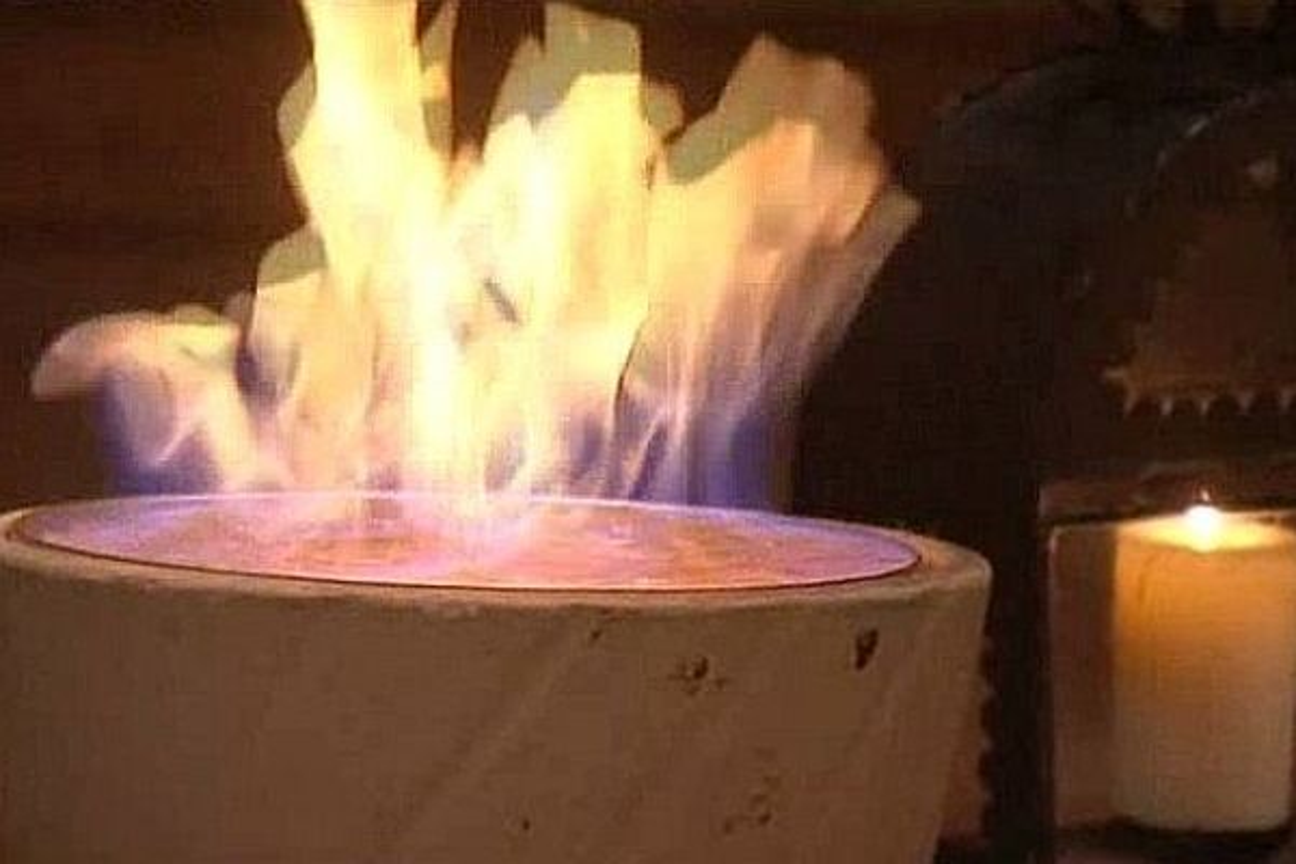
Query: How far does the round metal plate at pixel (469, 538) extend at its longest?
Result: Around 0.9 ft.
